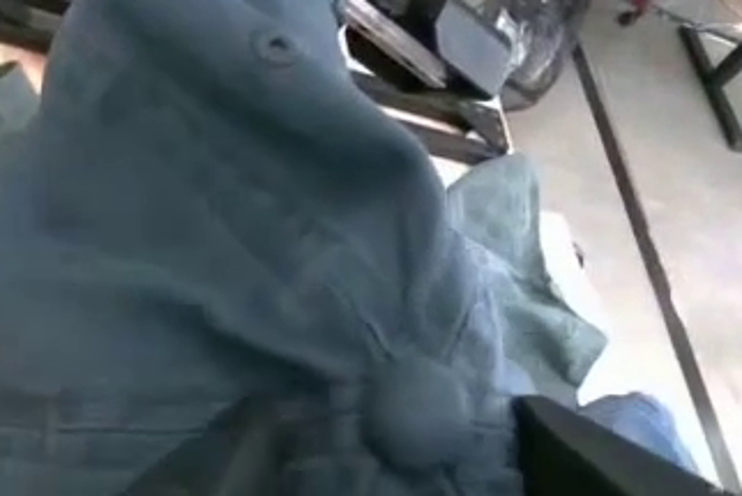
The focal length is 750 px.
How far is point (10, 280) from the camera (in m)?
0.118
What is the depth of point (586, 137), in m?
2.515
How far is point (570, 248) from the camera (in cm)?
55.6
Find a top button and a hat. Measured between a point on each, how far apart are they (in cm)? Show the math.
Top button: at (418, 409), depth: about 9.7 cm
Hat: at (217, 280), depth: about 11.1 cm
Gap in the image plane: about 3.3 cm
Depth gap = 11.1 - 9.7 = 1.4 cm
Total distance = sqrt(gap in the image plane^2 + depth gap^2) = sqrt(3.3^2 + 1.4^2) = 3.6 cm
